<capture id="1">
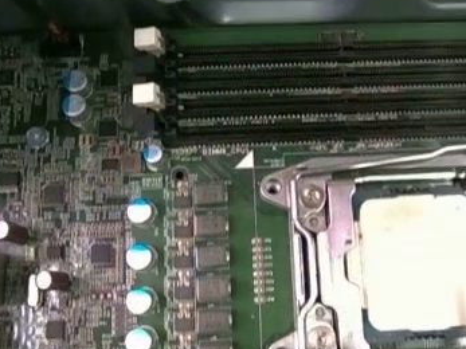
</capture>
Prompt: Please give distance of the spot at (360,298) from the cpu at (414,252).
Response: 2.3 cm

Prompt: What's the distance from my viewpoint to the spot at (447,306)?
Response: 16.7 cm

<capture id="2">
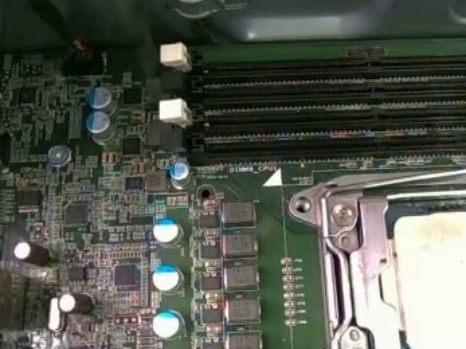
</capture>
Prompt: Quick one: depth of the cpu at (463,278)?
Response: 16.3 cm

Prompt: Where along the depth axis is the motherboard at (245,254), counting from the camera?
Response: 17.0 cm

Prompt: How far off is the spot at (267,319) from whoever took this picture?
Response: 17.0 cm

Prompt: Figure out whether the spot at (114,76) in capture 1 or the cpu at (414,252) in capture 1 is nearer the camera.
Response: the cpu at (414,252) in capture 1

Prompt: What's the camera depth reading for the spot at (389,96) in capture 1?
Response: 19.0 cm

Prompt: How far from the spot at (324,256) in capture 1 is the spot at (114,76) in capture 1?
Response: 9.9 cm

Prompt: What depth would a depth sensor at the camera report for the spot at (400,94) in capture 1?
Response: 19.1 cm

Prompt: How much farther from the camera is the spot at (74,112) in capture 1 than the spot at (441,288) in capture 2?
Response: 2.5 cm

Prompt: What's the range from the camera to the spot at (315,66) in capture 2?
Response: 19.2 cm

